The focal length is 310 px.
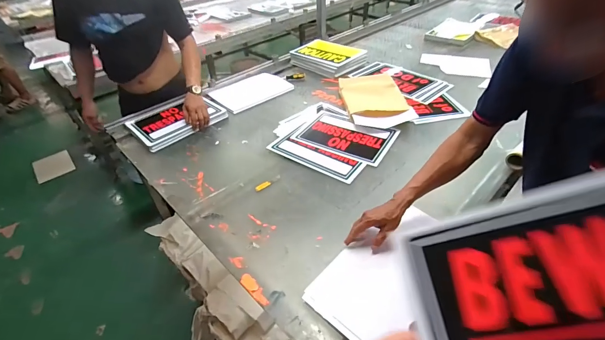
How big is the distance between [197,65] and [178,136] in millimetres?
328

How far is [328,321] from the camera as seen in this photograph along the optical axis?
0.656 metres

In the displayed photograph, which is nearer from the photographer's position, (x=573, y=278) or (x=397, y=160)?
(x=573, y=278)

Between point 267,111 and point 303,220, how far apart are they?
0.655 meters

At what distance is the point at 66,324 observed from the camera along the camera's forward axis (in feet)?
5.220

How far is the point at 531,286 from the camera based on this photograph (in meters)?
0.277

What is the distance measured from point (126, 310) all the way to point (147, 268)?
0.310m

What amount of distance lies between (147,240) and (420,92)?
194.5 centimetres

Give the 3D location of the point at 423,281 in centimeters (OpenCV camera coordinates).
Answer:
(13.0, 11.9, 32.9)

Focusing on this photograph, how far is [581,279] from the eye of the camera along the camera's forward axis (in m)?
0.262

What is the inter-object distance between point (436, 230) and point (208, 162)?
36.15 inches

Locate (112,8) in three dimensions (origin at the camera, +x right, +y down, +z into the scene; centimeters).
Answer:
(-76.4, -64.9, 124.0)

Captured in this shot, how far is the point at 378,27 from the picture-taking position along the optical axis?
7.179ft

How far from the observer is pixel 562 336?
25.7cm

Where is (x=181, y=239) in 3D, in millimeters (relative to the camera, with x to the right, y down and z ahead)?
(-503, 289, 1279)

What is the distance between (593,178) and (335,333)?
1.761ft

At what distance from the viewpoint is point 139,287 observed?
1.839 m

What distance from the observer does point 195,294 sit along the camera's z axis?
130.3cm

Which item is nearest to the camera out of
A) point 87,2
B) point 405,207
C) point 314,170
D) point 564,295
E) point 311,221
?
point 564,295

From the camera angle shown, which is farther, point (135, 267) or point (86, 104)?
point (135, 267)

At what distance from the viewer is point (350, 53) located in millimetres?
1736

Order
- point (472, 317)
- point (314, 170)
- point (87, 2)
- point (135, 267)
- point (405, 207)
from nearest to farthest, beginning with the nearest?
point (472, 317) → point (405, 207) → point (314, 170) → point (87, 2) → point (135, 267)

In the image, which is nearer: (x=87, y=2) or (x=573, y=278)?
(x=573, y=278)
